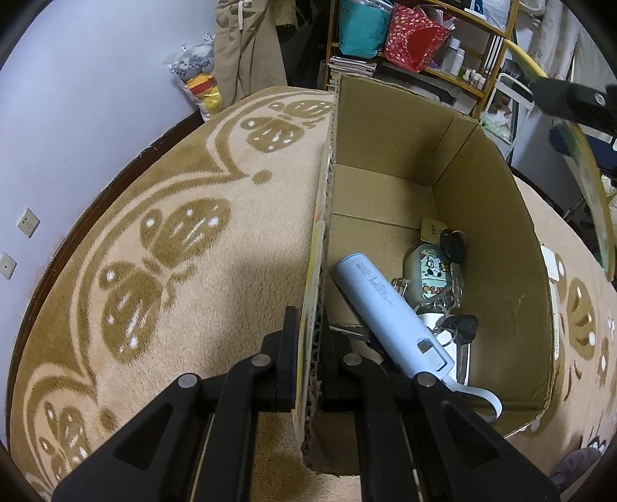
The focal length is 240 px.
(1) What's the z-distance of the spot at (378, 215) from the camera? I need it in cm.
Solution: 21.9 cm
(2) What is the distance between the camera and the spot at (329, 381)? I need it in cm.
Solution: 7.1 cm
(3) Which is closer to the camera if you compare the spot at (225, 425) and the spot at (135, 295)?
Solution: the spot at (225, 425)
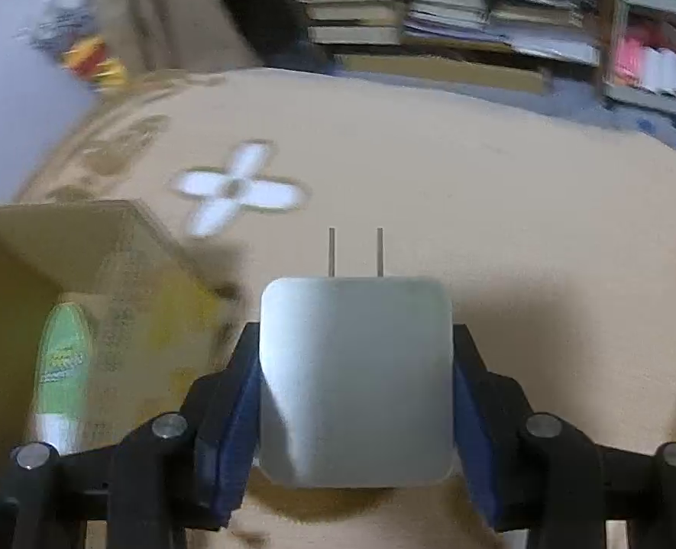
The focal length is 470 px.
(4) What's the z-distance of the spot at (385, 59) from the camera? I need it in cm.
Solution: 100.0 cm
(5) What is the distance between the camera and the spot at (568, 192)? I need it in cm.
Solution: 27.4 cm
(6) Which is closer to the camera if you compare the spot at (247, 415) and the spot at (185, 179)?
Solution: the spot at (247, 415)
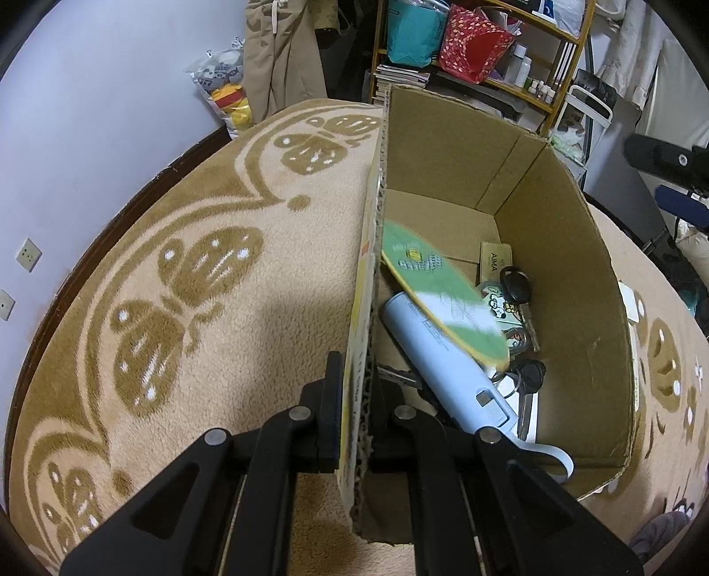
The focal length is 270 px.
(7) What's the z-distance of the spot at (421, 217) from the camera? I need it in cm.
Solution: 23.4 cm
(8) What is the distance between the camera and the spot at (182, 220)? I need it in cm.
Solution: 24.6 cm
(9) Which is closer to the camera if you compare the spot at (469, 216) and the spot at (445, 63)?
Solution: the spot at (469, 216)
